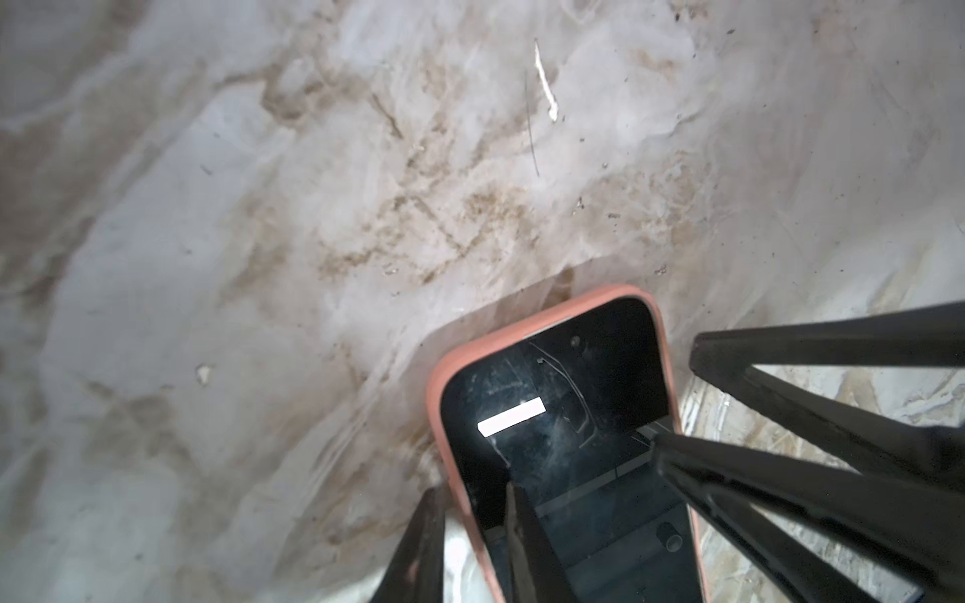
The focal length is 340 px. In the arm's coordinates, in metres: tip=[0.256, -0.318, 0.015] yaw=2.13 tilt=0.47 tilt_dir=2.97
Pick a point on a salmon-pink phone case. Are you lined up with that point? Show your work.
Salmon-pink phone case: at (433, 402)
Going straight down, the gripper lands at: (473, 514)
Offset right in the image ~ -0.010 m
Offset up in the image ~ 0.031 m
Image right, in the arm's axes = (cos(yaw), sin(yaw)) = (cos(2.13), sin(2.13)) = (-0.531, 0.848)
Image up, in the arm's axes = (-sin(yaw), cos(yaw)) = (-0.848, -0.531)
Move = offset right * image right + offset up * image up = -0.010 * (-0.531, 0.848) + 0.031 * (-0.848, -0.531) = (-0.021, -0.025) m
Goal = tip + move = (0.256, -0.318) + (-0.021, -0.025) = (0.235, -0.343) m
Distance to move = sqrt((-0.021)**2 + (-0.025)**2) = 0.033 m
Lined up (within 0.02 m)? 0.033 >= 0.02, so no
